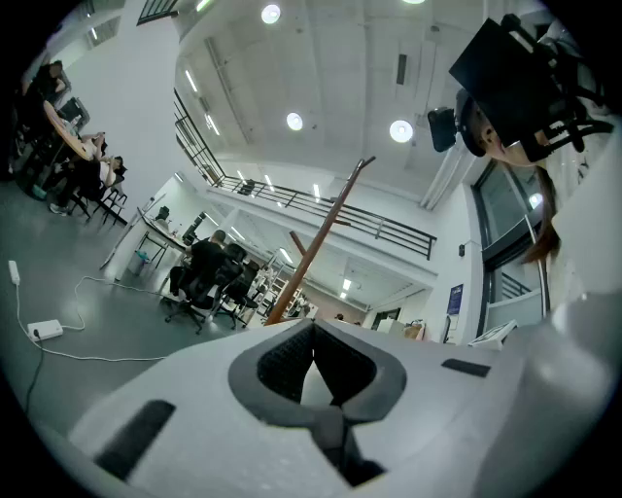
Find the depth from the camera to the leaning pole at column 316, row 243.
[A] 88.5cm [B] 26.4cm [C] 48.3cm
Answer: C
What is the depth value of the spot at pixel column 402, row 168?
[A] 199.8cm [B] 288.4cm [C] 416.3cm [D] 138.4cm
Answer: C
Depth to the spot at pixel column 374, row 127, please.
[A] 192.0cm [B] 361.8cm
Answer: B
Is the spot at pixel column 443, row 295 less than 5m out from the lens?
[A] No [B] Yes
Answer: B
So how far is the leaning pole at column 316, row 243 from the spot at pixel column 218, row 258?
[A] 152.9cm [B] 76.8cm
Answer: A
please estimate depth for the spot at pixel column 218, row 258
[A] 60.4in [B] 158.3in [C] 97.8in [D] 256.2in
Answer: A
